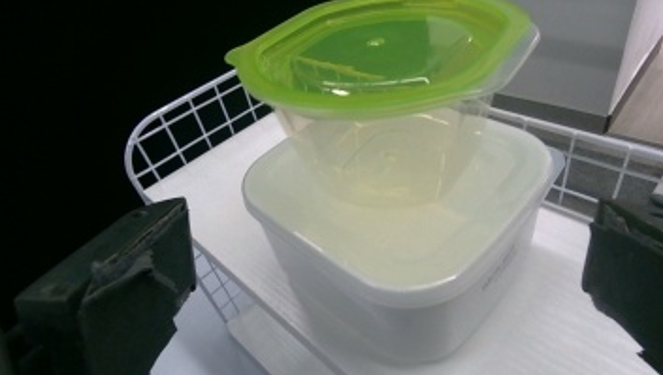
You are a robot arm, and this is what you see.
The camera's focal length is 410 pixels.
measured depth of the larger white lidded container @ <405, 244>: 15.4 cm
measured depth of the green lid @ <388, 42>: 19.0 cm
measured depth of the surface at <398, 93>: 12.1 cm
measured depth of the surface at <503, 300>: 19.6 cm
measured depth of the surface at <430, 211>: 16.4 cm
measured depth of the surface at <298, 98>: 13.1 cm
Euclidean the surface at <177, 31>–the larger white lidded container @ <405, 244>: 113.6 cm
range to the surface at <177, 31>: 110.7 cm
